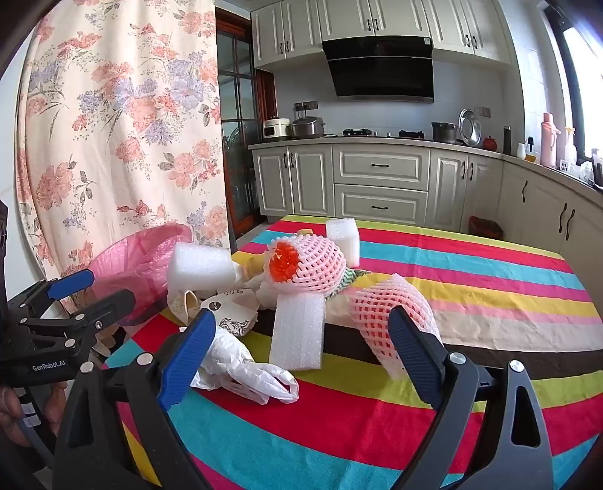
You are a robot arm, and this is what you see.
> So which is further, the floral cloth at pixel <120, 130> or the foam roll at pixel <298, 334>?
floral cloth
